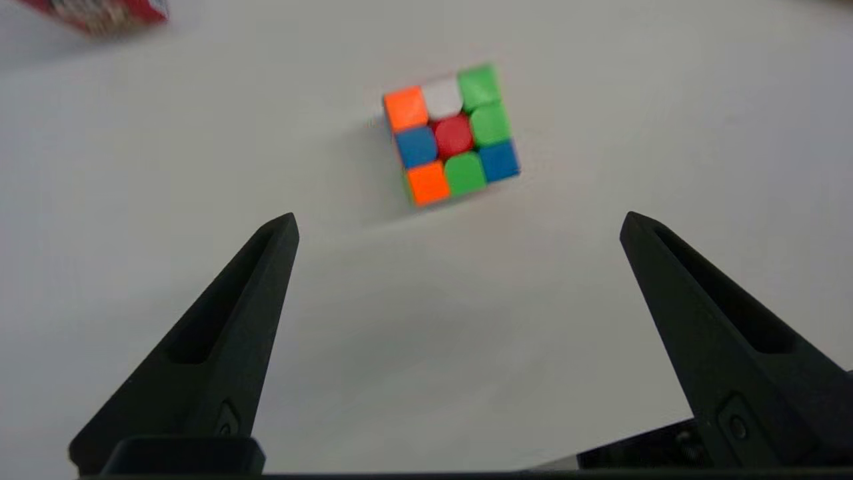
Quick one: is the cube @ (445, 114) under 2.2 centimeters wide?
Nope.
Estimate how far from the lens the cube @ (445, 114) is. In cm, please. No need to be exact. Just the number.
20
